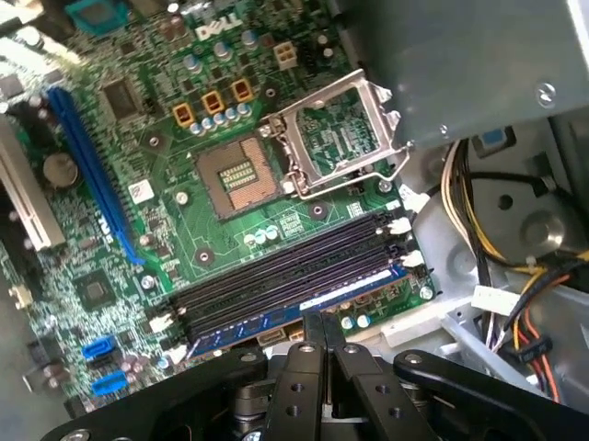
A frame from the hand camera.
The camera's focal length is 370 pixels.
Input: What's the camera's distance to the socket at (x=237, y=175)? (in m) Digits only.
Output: 0.219
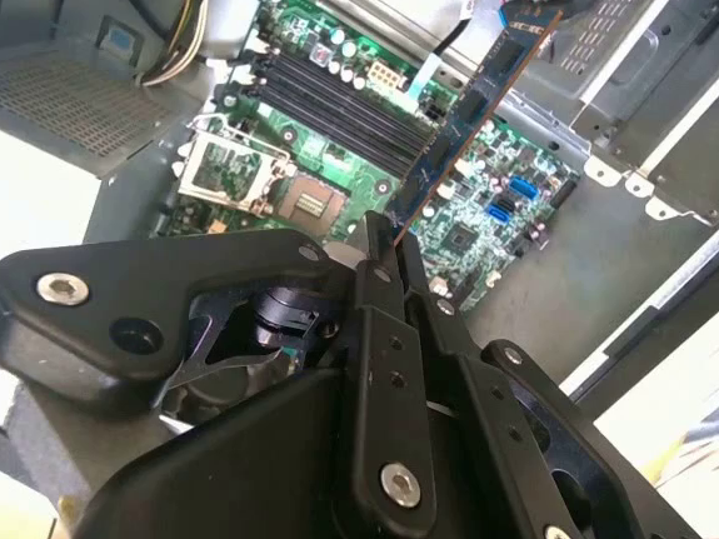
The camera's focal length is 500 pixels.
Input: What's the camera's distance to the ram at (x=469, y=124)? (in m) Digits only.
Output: 0.140
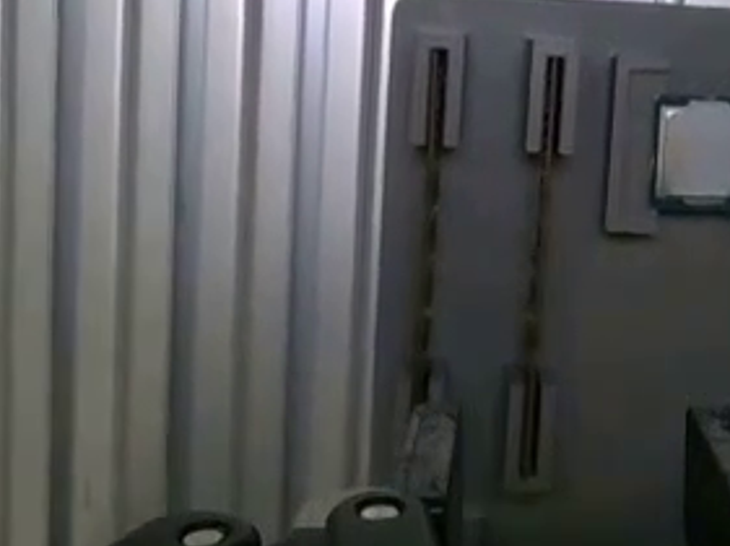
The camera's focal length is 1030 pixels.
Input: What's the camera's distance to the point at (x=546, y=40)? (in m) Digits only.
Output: 0.304
